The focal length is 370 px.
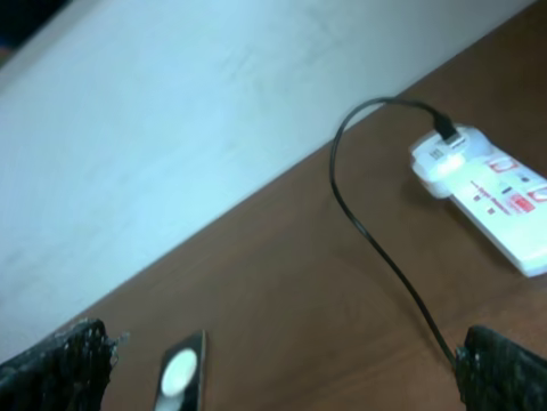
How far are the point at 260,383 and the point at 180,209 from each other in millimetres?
388

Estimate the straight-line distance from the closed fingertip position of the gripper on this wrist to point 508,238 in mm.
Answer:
262

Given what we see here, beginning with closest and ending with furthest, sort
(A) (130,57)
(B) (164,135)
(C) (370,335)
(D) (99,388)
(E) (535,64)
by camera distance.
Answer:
(D) (99,388)
(C) (370,335)
(E) (535,64)
(A) (130,57)
(B) (164,135)

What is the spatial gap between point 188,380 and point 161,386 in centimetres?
4.7

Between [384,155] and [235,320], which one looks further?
[384,155]

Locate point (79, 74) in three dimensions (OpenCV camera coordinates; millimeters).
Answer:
(-285, -192, 552)

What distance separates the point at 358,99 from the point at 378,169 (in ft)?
0.565

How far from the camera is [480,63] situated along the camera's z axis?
0.531 m

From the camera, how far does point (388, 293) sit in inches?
13.73

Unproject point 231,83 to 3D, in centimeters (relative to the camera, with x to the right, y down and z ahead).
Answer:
(-6.4, -19.0, 58.1)

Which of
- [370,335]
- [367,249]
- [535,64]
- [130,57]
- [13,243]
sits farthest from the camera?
[13,243]

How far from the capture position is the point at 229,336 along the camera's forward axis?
0.445 metres

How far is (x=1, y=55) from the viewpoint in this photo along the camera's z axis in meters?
0.530

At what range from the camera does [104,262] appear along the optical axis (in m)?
0.721

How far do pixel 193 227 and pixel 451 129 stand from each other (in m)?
0.495

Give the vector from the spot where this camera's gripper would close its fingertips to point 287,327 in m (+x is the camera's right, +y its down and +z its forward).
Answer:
(0.012, 0.096, 0.303)

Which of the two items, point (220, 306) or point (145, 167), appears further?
point (145, 167)

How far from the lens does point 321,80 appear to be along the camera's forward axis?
1.943 feet

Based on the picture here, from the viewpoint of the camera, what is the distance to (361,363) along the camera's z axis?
0.315 metres

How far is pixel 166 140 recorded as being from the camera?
0.616 meters

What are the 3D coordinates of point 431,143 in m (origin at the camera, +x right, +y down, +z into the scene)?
(0.162, -0.064, 0.372)

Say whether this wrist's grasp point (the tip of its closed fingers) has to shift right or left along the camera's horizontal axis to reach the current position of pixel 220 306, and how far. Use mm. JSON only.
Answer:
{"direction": "left", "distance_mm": 74}

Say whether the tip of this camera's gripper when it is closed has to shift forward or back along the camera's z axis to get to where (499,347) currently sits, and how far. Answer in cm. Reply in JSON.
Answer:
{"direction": "back", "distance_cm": 1.8}

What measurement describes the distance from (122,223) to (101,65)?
27.4 centimetres

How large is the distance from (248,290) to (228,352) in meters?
0.084

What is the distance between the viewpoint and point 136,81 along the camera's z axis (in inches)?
22.23

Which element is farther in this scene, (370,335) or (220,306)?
(220,306)
